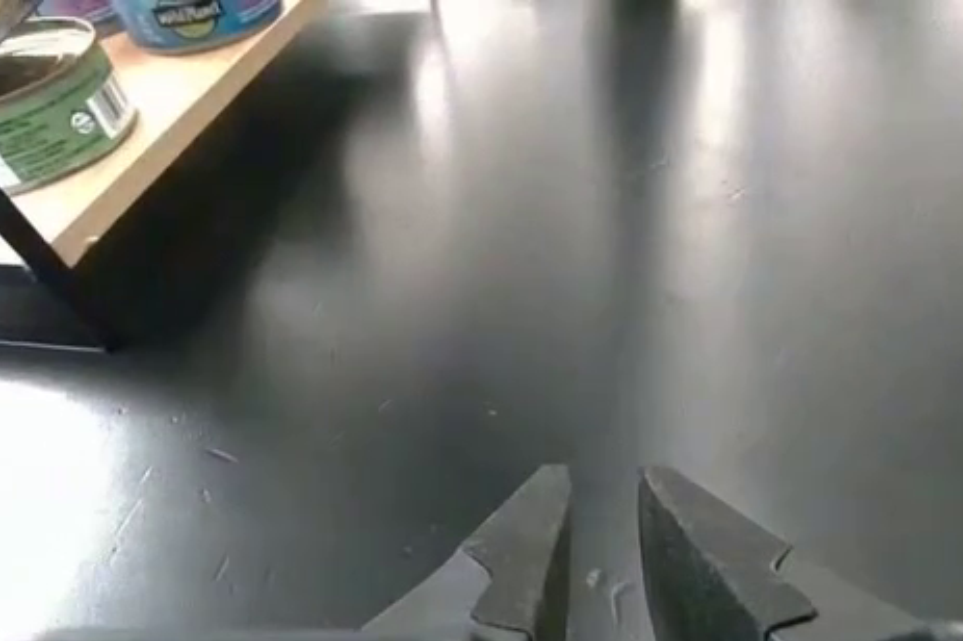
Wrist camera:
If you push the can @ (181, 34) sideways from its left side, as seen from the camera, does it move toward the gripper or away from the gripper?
Toward the gripper.

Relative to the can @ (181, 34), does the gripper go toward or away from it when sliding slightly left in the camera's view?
Toward.

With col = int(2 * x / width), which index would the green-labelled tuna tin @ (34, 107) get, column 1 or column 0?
Column 0.

